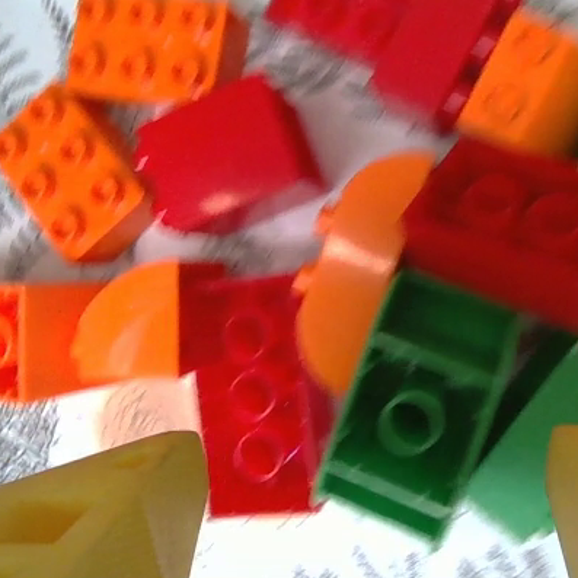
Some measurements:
For the long red brick @ <569, 240> to switch to the other side of the gripper, must it move left or right in the camera's view? Format: JSON

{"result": "left"}

Once the image is turned upside down by a half-turn rotation, is the long red brick @ <569, 240> on the left or right of the overturned green brick @ <417, 421>? Format: JSON

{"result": "left"}

The overturned green brick @ <417, 421> should sit in the middle of the final image. Adding canvas is not allowed, only trimming: which side, left or right? Format: JSON

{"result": "left"}

